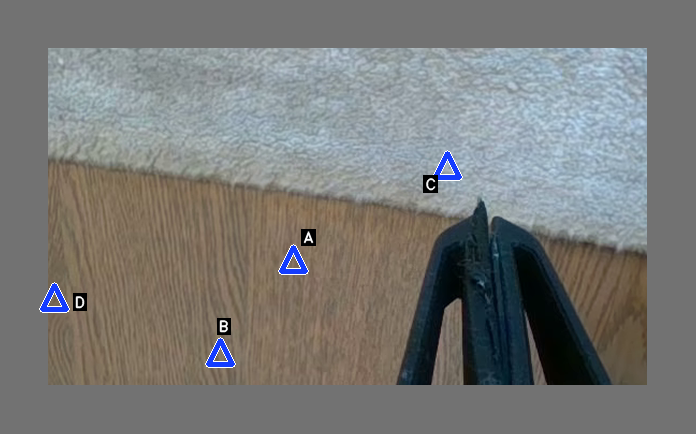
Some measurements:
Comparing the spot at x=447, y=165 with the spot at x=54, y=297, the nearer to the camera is the spot at x=447, y=165.
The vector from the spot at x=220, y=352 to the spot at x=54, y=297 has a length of 0.124 metres.
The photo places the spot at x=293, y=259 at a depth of 0.491 metres.
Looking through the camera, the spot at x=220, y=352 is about 0.523 metres away.
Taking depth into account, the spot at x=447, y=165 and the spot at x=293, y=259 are 0.128 metres apart.
